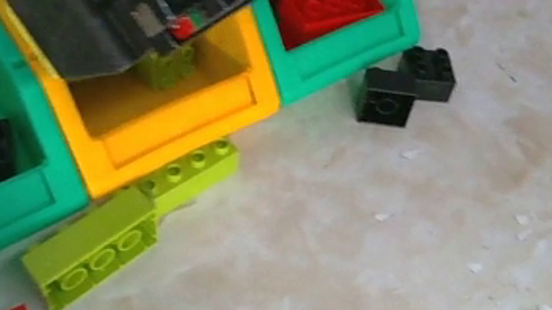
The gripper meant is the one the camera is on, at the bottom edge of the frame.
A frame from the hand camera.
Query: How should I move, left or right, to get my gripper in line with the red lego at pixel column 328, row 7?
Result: right
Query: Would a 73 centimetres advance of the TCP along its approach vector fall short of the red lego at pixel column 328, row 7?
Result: no
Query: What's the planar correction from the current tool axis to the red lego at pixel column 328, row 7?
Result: 5.0 centimetres right; 6.6 centimetres down
